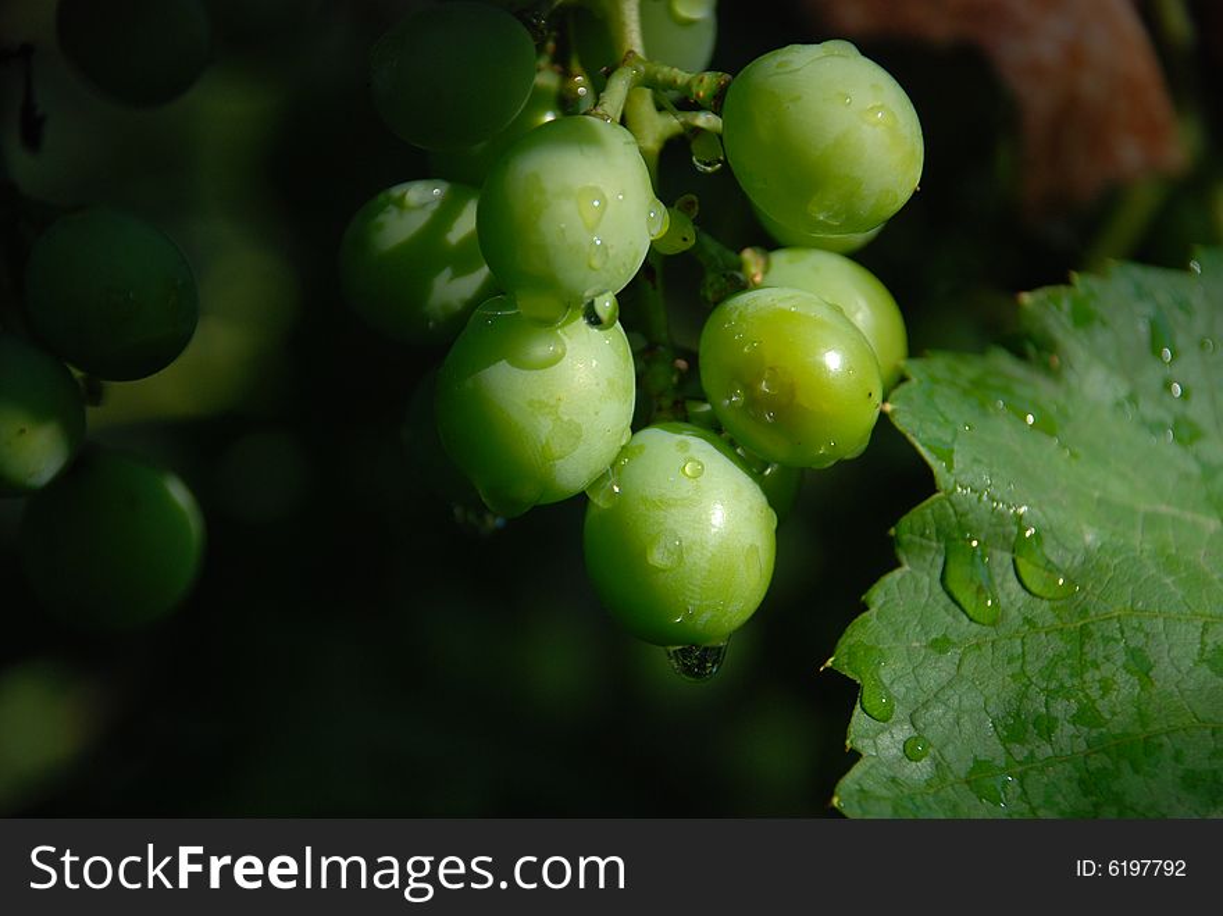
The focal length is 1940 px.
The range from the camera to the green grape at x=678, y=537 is 149 mm.
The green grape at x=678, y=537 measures 15 mm across.
